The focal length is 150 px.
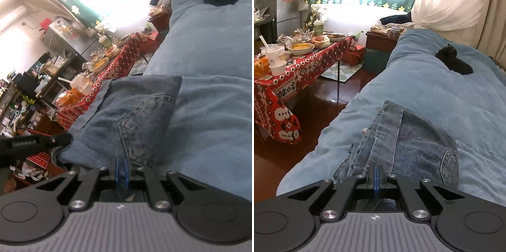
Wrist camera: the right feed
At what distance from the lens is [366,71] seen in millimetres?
1911

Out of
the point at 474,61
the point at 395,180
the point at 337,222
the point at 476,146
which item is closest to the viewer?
the point at 337,222

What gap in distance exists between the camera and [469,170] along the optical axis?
0.321 m

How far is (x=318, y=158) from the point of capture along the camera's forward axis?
336mm

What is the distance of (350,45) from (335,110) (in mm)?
648

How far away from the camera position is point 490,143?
0.444 meters

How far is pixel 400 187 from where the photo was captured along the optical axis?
84mm

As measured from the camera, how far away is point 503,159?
1.304 feet

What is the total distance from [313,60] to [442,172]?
3.134ft

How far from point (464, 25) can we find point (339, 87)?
5.410 ft

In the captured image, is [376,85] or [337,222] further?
[376,85]

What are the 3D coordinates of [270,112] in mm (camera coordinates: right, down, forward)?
(-553, -80, 640)

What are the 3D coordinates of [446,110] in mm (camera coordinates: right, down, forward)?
(230, -55, 499)

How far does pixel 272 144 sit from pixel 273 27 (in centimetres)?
177.8

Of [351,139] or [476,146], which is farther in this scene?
[476,146]

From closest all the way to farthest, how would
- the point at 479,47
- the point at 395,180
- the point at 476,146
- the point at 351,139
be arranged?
1. the point at 395,180
2. the point at 351,139
3. the point at 476,146
4. the point at 479,47

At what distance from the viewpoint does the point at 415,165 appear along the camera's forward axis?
18.0 centimetres

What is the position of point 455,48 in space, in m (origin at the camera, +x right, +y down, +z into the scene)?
(0.745, -0.772, 1.246)

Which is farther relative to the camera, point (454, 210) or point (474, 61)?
point (474, 61)

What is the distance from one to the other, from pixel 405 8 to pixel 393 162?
1920mm

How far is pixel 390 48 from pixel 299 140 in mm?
1375

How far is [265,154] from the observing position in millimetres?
1052

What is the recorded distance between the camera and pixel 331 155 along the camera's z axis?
0.323 metres
